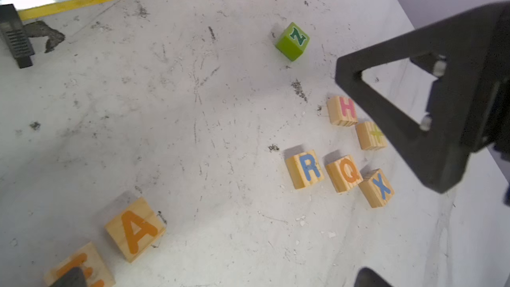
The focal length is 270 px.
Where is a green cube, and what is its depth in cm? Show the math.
Position in the image: (293, 40)
Edges: (281, 31), (303, 52)
Span in pixels = √((303 - 281)² + (52 - 31)²) = 30 px
Physical span ≈ 3.4 cm
Distance from the camera = focal length · physical span / span in pixels = 270 · 3.4 / 30 = 30.6 cm
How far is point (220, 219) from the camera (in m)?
0.225
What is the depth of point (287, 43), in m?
0.313
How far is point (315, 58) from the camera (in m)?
0.348
